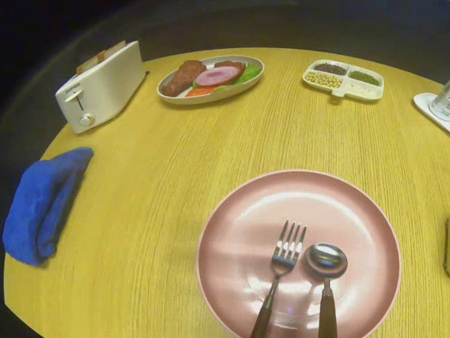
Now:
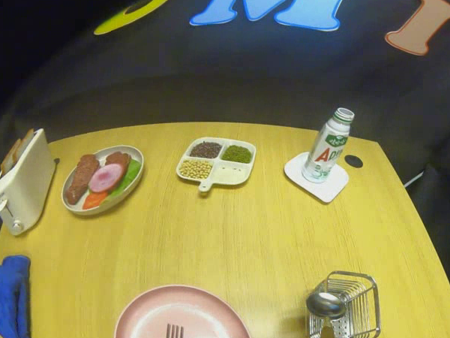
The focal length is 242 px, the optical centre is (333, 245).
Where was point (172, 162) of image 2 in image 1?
[294, 72]
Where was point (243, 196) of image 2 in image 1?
[376, 111]
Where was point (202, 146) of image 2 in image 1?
[326, 66]
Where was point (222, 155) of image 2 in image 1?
[350, 75]
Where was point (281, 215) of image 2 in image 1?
[418, 137]
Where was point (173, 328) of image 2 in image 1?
[293, 225]
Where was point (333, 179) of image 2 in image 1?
out of view
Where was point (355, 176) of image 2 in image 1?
out of view
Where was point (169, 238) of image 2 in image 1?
[295, 131]
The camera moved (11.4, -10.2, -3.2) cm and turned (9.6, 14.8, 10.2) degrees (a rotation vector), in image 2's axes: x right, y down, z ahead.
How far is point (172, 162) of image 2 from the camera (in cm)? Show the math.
Same point in image 1: (294, 72)
Lens distortion: too large to triangulate
Depth ≈ 41.1 cm
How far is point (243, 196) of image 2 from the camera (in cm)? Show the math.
Same point in image 1: (376, 111)
Lens distortion: too large to triangulate
Depth ≈ 45.0 cm
